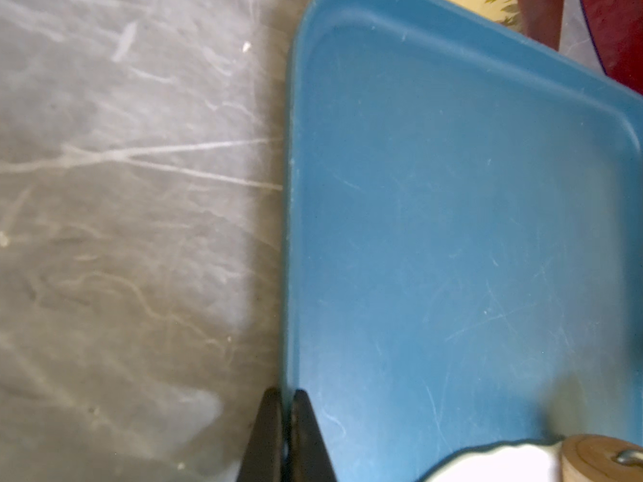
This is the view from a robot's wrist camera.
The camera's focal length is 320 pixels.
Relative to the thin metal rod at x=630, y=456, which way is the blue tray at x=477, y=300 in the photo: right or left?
Left
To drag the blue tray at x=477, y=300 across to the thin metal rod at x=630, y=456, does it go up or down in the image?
Down
